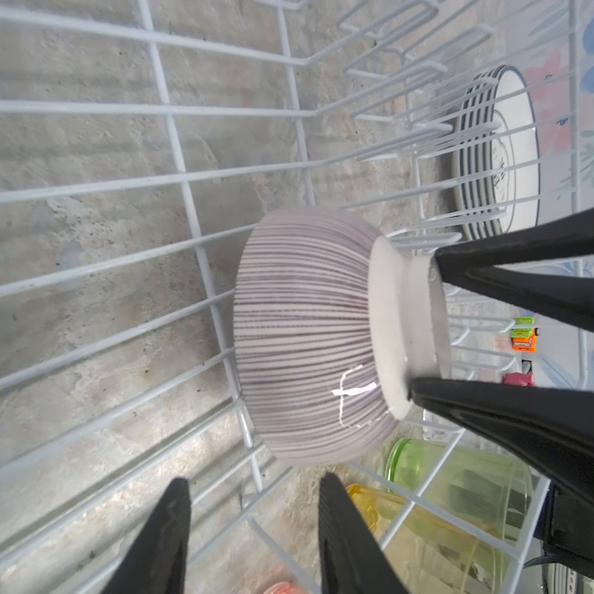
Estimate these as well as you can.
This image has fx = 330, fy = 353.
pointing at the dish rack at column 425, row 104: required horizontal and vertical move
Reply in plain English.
To center the dish rack on the tool axis, the gripper moves 18.5 cm right and 10.7 cm up.

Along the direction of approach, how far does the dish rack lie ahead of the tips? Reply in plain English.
In the pointing direction, the distance still to close between the jaws and the dish rack is 32.3 cm.

